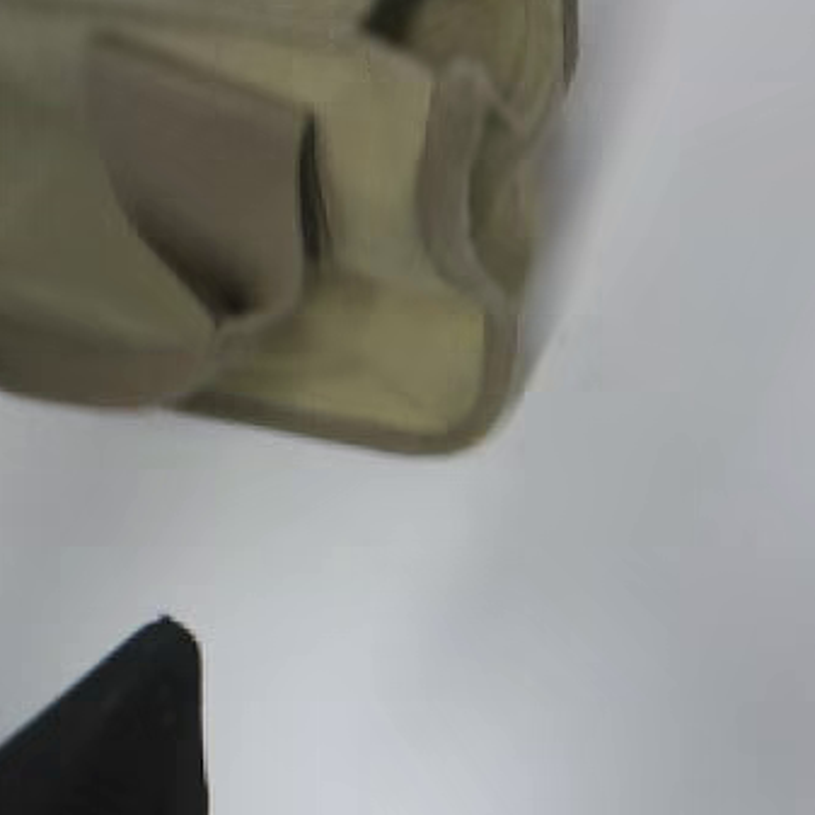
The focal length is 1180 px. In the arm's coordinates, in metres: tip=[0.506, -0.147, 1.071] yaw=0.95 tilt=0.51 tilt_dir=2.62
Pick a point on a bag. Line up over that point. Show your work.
Bag: pixel (211, 170)
Going straight down, the gripper lands at: (550, 606)
Offset right in the image ≈ -0.071 m
Offset up in the image ≈ 0.101 m
Image right, in the arm's axes = (cos(yaw), sin(yaw)) = (cos(0.95), sin(0.95)) = (0.582, 0.813)
Image up, in the arm's axes = (-sin(yaw), cos(yaw)) = (-0.813, 0.582)
Move = offset right * image right + offset up * image up = -0.071 * (0.582, 0.813) + 0.101 * (-0.813, 0.582) = (-0.123, 0.001) m
New position = tip + move = (0.506, -0.147) + (-0.123, 0.001) = (0.383, -0.146) m
Length of the move = sqrt((-0.123)^2 + 0.001^2) = 0.123 m
Lined up already (within 0.02 m)? 0.123 >= 0.02, so no
